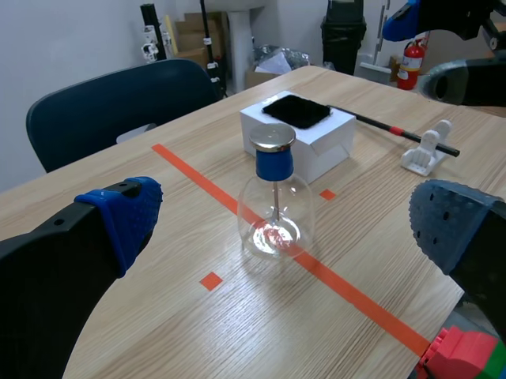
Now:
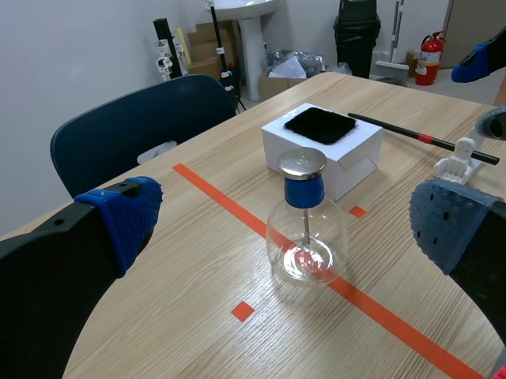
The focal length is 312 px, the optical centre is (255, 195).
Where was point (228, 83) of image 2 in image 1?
[215, 75]
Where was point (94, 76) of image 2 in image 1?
[76, 57]
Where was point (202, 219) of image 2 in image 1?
[177, 197]
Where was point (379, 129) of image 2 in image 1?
[352, 117]
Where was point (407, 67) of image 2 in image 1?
[390, 71]
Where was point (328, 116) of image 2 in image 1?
[305, 103]
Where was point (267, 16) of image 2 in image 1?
[256, 10]
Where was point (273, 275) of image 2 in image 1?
[243, 249]
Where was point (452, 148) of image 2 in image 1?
[419, 140]
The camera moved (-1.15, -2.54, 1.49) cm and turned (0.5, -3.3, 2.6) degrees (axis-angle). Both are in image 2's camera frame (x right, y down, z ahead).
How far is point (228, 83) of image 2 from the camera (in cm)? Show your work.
Same point in image 1: (215, 75)
Lens distortion: small
Corrected for the turn = (215, 75) rotated by (-0.5, 3.3, -2.6) degrees = (228, 80)
Disparity in y = 80 - 83 = -3 px, too small to triangulate
Depth ≈ 226.8 cm
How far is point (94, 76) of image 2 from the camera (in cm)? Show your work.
Same point in image 1: (76, 57)
Lens distortion: small
Corrected for the turn = (76, 57) rotated by (-0.5, 3.3, -2.6) degrees = (94, 72)
Disparity in y = 72 - 76 = -4 px, too small to triangulate
Depth ≈ 150.8 cm
